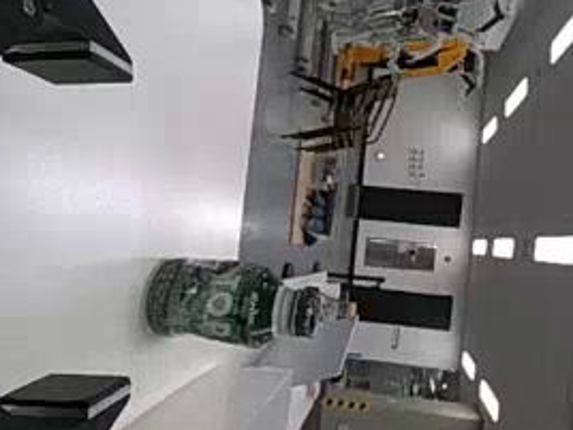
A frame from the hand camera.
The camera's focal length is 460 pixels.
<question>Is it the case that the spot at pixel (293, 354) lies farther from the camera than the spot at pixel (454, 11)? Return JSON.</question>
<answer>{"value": false}</answer>
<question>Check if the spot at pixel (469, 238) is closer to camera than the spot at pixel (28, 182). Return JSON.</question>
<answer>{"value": false}</answer>
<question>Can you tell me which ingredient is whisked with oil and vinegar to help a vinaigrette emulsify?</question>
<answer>Mustard</answer>
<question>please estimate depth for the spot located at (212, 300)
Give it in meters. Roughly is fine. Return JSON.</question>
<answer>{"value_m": 0.4}</answer>
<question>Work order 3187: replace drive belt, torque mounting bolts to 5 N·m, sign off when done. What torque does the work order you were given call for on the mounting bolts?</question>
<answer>5 N·m</answer>
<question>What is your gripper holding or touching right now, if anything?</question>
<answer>Your gripper isn't holding anything; its two jaws are open and apart.</answer>
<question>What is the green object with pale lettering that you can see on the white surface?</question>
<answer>It is a small bottle with a green label.</answer>
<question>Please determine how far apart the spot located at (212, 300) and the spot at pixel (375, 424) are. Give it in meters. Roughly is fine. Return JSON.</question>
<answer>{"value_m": 8.2}</answer>
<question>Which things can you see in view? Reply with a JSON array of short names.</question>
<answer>["bottle", "white table", "gripper fingers", "dark chairs", "ceiling lights", "yellow-orange equipment", "wall", "floor"]</answer>
